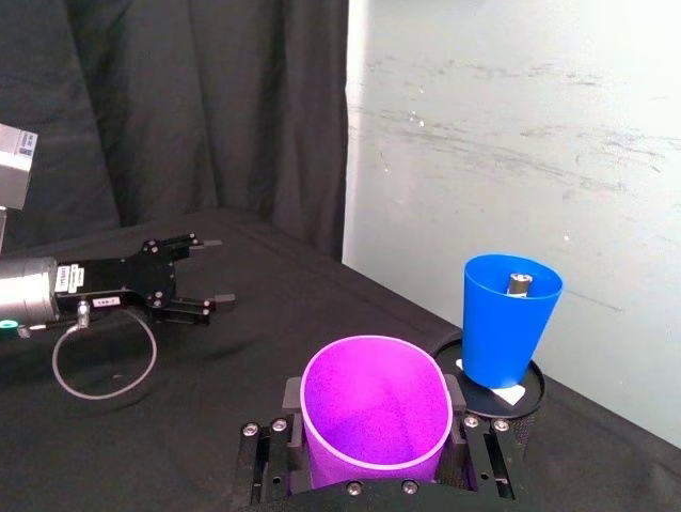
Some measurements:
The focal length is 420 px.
Question: What's the depth of the surface at (547, 111) in this frame?
A: 327 mm
B: 657 mm
Answer: B: 657 mm

Question: Along the viewing direction, how far away is the purple cup at (373, 409)?
A: 86 mm
B: 22 mm
C: 44 mm
D: 168 mm
Answer: D: 168 mm

Question: how far away is the blue cup at (510, 331) from the camera in this shot
A: 518 mm
B: 1001 mm
C: 268 mm
D: 1934 mm
Answer: C: 268 mm

Question: camera to the surface at (589, 238) longer than camera to the surface at (145, 172)?
A: Yes
B: No
Answer: B: No

Question: How far back from the lens is the surface at (442, 166)?
A: 831 mm
B: 1382 mm
C: 2299 mm
Answer: A: 831 mm

Question: what is distance of the surface at (528, 158) to the camera
A: 699 mm
B: 378 mm
Answer: A: 699 mm

Question: How far from the camera would you say the surface at (170, 358) is?
A: 1007 mm
B: 465 mm
Answer: B: 465 mm

